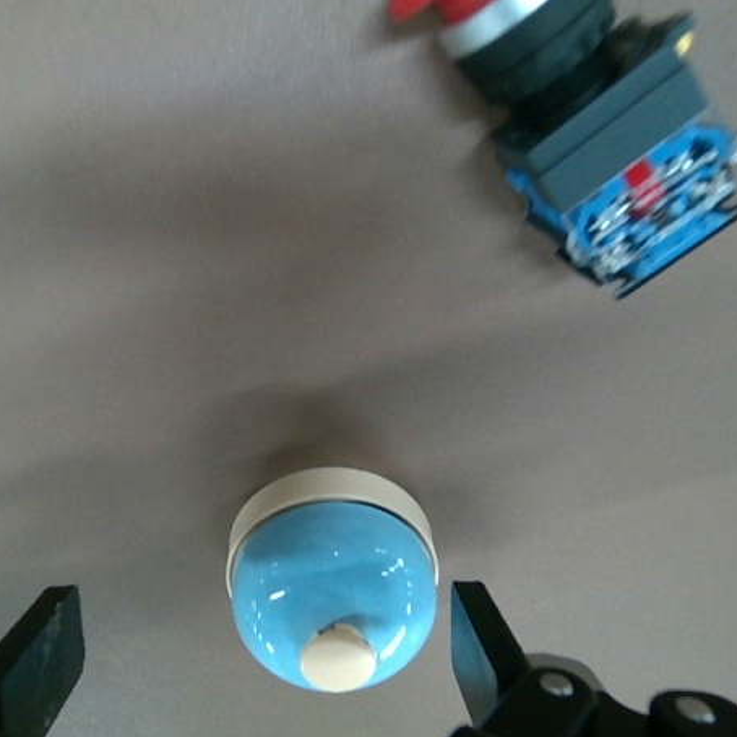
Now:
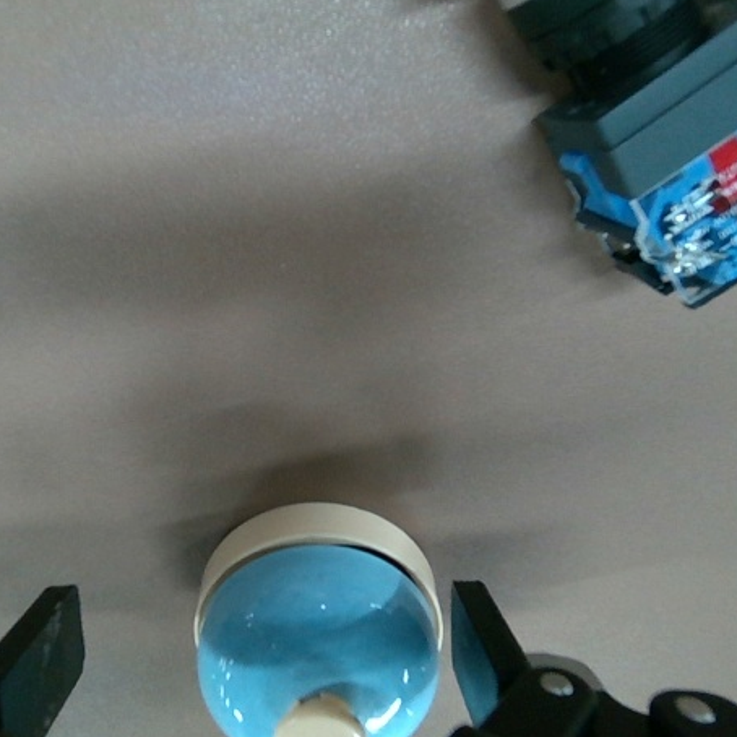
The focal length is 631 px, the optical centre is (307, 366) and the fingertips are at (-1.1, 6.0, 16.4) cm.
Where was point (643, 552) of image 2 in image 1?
[601, 497]
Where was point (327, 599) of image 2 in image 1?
[338, 547]
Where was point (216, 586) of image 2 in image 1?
[244, 540]
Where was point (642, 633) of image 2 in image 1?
[605, 566]
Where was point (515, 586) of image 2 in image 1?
[494, 531]
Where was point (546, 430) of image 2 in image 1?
[511, 399]
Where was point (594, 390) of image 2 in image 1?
[551, 363]
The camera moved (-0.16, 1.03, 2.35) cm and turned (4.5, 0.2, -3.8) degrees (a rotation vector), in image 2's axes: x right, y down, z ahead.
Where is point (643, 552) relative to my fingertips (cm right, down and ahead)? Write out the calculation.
In image 1: (601, 497)
Lens distortion: small
Corrected for the turn = (601, 497) rotated by (-4.5, -0.2, 3.8) degrees = (593, 569)
Shift in x = 593 - 643 = -50 px
Pixels from centre = 593 - 307 = 286 px
Depth = (focal length * move right - pixels from centre * move ahead) / shift = (631 * (-0.16) - 286 * 2.35) / (-50) = (-100.96 - 672.1) / (-50) = -773.06 / (-50) = 15.5 cm
Right of the camera = (x - centre x) * depth / focal length = (643 - 307) * 15.5 / 631 = 8.3 cm
Down from the camera = (y - centre y) * depth / focal length = (552 - 366) * 15.5 / 631 = 4.6 cm
From the fingertips = (right, down, depth) - fingertips = (8.3, 4.6, 15.5) - (-1.1, 6.0, 16.4) = (9.4, -1.4, -0.9) cm
Would closing now pinch that exact spot? no
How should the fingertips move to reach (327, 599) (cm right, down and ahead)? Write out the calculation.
In image 1: (338, 547)
Lens distortion: small
Corrected for the turn = (338, 547) rotated by (-4.5, -0.2, 3.8) degrees = (323, 604)
Shift in y = 604 - 599 = 5 px, too small to triangulate
Depth by eye ~ 13.7 cm
Right of the camera = (x - centre x) * depth / focal length = (327 - 307) * 13.7 / 631 = 0.4 cm
Down from the camera = (y - centre y) * depth / focal length = (599 - 366) * 13.7 / 631 = 5.1 cm
From the fingertips = (right, down, depth) - fingertips = (0.4, 5.1, 13.7) - (-1.1, 6.0, 16.4) = (1.5, -0.9, -2.7) cm
Would closing now pinch that exact spot? maybe
